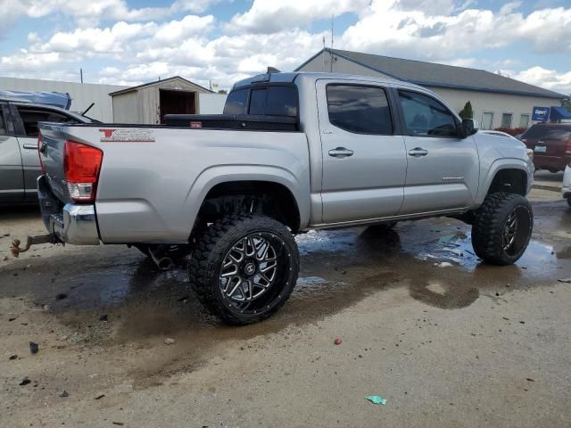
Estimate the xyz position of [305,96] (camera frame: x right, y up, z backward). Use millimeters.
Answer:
(167, 974, -3869)

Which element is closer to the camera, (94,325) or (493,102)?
(94,325)

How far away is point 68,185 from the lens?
299 centimetres

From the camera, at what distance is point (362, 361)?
10.2ft

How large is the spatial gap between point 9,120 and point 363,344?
19.5ft

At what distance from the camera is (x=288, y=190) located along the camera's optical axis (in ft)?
12.1

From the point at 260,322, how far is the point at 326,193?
3.89 ft

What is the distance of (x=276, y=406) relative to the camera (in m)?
2.61

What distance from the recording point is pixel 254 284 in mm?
3627

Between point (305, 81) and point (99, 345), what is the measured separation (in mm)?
2602

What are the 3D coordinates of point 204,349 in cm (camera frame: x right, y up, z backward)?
(-56, -94, -325)

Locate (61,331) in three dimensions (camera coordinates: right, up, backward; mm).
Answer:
(-1681, -879, -3492)

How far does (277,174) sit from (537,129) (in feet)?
41.7

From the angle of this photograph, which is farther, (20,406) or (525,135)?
(525,135)

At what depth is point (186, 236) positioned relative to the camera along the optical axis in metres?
3.30

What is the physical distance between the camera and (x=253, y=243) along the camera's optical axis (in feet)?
11.6

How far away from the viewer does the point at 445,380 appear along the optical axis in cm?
290

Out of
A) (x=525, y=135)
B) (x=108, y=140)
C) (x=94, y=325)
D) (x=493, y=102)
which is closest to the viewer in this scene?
(x=108, y=140)

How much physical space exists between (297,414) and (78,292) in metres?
2.63

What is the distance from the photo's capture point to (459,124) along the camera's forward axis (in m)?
4.86

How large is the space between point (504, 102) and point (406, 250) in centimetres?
3018

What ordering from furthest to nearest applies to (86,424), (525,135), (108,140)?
(525,135) → (108,140) → (86,424)
